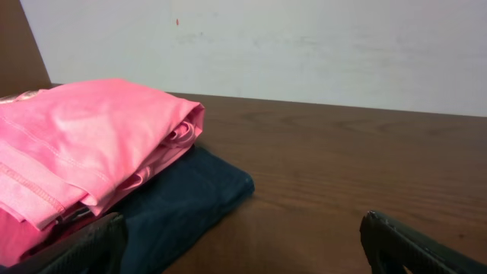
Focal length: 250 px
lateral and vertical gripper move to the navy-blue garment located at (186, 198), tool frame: 6.0 cm left, 9.7 cm down
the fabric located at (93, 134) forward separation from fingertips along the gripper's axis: 13.4 cm
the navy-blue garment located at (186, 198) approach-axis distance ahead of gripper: 13.2 cm
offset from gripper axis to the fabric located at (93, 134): 14.0 cm left, 2.5 cm down
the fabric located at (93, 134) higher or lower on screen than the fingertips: higher
